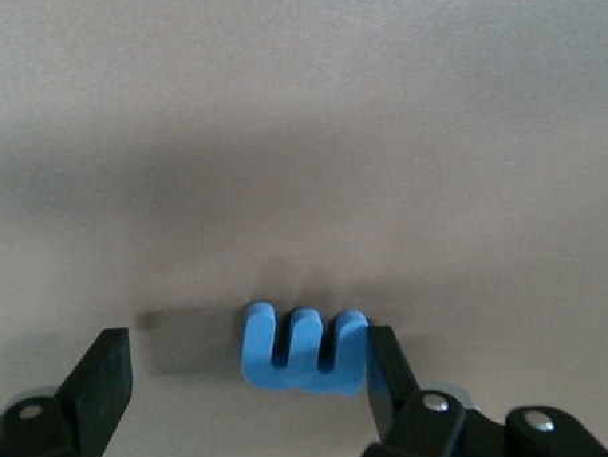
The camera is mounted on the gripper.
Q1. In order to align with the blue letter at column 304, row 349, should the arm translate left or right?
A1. right

